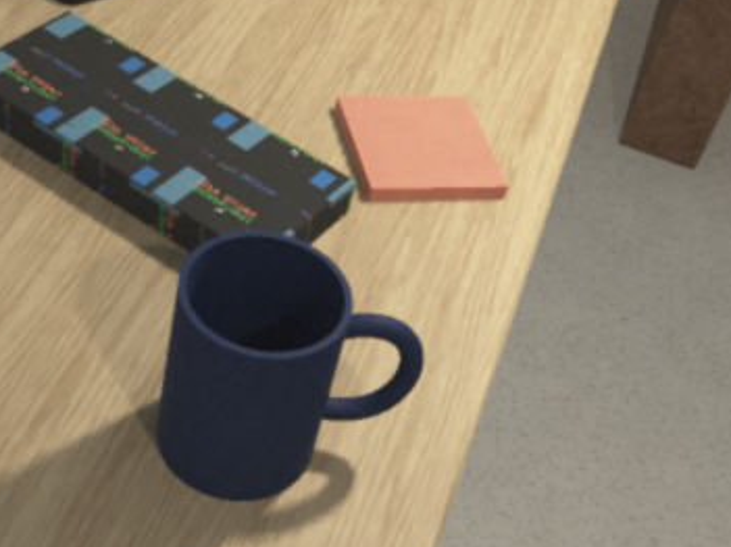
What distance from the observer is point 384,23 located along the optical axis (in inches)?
32.35

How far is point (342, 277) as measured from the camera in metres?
0.529

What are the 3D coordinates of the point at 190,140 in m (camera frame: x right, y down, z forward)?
(-0.087, -0.066, 0.672)

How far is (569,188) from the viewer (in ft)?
6.719

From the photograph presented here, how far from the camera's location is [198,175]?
0.655 meters

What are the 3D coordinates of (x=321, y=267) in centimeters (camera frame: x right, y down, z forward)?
(-1.7, -0.2, 53.7)

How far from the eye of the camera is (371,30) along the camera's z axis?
0.814 metres

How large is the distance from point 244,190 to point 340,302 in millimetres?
144

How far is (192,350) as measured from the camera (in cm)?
50.5

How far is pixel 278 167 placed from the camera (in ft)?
2.201

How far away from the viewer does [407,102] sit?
753 millimetres

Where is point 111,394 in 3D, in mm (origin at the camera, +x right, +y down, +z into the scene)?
(-108, 52, 578)

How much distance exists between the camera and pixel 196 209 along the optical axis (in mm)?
638
